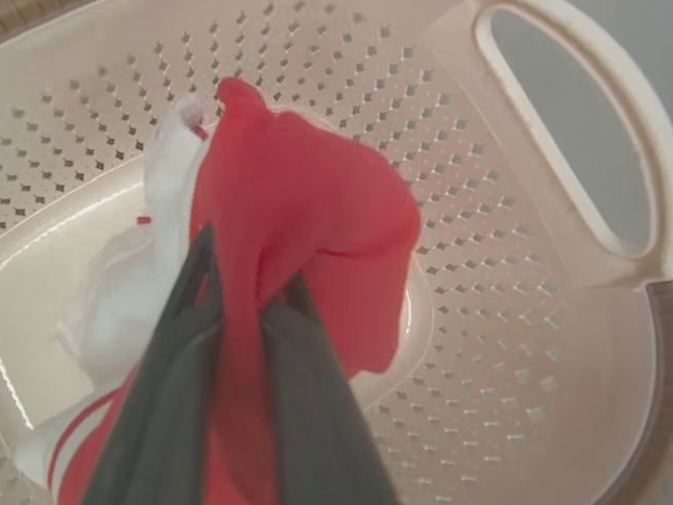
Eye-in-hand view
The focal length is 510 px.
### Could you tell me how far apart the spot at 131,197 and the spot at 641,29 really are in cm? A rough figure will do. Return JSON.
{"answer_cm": 37}

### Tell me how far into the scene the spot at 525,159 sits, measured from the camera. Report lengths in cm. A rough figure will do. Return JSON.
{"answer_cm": 23}

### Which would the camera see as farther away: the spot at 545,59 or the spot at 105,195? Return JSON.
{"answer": "spot at 545,59"}

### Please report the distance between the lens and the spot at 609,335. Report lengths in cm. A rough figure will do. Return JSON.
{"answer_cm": 22}

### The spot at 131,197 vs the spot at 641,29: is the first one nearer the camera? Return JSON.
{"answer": true}

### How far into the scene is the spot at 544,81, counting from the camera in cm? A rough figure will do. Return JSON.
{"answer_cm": 35}

